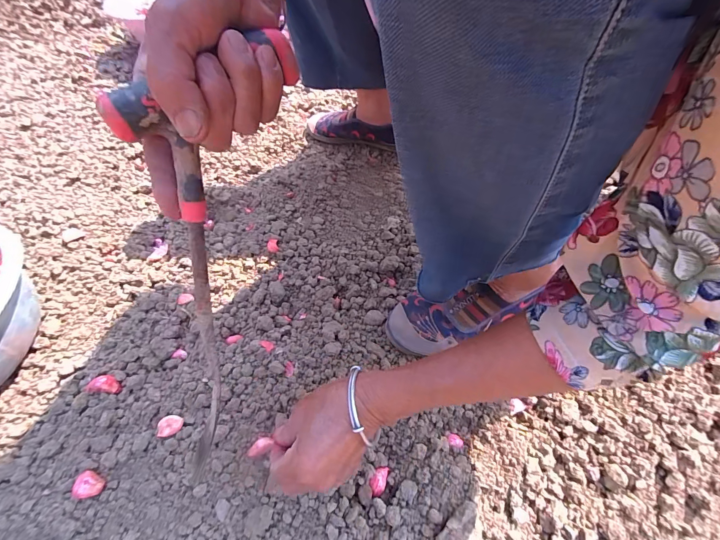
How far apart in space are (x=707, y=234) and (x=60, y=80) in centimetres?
137.9

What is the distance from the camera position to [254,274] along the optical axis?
0.516m

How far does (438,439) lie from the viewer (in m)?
0.360

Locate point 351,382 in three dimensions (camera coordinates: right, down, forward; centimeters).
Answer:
(-0.7, 9.6, 28.9)

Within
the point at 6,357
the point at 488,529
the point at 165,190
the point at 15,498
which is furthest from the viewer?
the point at 6,357

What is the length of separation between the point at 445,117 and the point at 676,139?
102mm

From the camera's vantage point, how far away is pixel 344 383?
29.1 cm

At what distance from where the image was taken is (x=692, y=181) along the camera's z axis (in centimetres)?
14.1

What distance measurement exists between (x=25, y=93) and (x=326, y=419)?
126.7cm

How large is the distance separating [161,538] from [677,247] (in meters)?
0.481

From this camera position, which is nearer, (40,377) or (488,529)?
(488,529)

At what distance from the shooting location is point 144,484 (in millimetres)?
367

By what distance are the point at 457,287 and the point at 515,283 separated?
10.4 centimetres

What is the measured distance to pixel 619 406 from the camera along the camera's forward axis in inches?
14.81

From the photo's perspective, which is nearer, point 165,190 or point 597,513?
point 165,190

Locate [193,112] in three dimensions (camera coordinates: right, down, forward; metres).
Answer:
(-0.091, -0.086, 0.185)

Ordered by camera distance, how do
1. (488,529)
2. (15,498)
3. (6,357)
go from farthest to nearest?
1. (6,357)
2. (15,498)
3. (488,529)

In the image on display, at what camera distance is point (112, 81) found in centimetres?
92.5

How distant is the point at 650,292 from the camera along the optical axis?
7.29 inches

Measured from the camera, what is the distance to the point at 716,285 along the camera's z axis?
6.40 inches

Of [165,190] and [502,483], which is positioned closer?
[165,190]

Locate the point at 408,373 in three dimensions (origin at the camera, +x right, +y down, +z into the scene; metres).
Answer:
(0.039, 0.085, 0.278)

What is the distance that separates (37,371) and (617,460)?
2.312ft
